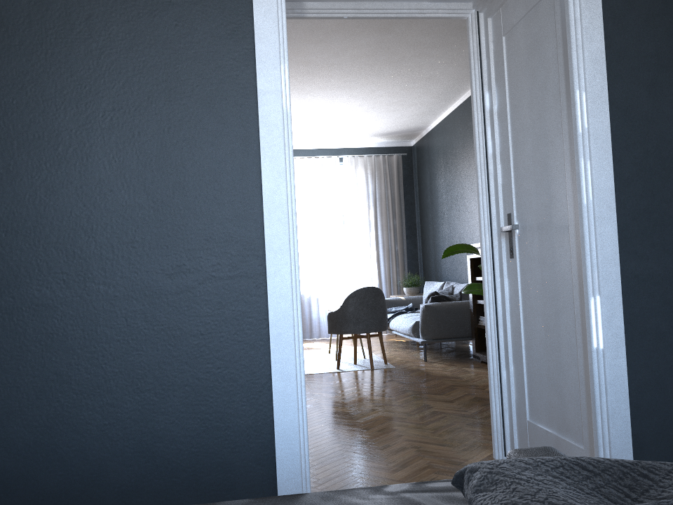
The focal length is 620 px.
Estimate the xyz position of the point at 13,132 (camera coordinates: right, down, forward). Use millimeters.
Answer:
(-977, -364, 1883)

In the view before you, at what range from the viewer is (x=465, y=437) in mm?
3426

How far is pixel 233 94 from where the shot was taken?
1972mm

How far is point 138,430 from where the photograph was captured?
189 cm

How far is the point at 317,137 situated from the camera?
362 inches

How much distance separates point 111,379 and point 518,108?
201cm

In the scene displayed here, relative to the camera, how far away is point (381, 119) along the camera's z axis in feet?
27.4

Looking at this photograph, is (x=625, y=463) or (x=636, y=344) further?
(x=636, y=344)

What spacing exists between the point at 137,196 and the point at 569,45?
1.53 m

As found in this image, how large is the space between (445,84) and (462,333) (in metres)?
2.76

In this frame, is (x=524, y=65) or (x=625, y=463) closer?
(x=625, y=463)

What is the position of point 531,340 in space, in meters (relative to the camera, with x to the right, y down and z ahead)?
(0.86, 0.39, 2.74)

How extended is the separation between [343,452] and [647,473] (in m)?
2.54

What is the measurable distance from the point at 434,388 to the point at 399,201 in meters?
5.11

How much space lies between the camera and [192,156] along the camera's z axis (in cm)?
195

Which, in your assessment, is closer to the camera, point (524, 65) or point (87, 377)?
point (87, 377)

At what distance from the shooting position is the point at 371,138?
31.1 feet

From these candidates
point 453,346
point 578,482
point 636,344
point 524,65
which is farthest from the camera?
point 453,346

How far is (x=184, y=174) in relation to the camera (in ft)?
6.37

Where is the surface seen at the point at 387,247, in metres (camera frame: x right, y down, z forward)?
(0.79, -0.07, 9.61)

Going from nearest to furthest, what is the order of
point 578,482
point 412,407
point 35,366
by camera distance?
point 578,482
point 35,366
point 412,407

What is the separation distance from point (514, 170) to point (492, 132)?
0.27m

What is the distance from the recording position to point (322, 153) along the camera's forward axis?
977 centimetres
